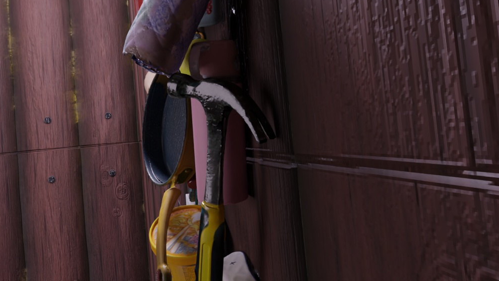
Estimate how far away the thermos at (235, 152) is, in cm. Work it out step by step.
Edge pixels: (213, 40), (224, 204)
Real size across the view ~ 20.2 cm
Apparent size = sqrt((224 - 213)**2 + (204 - 40)**2) = 164 px
Focal length ~ 460 px
Distance = focal length * real size / apparent size = 460 * 20.2 / 164 = 56.7 cm
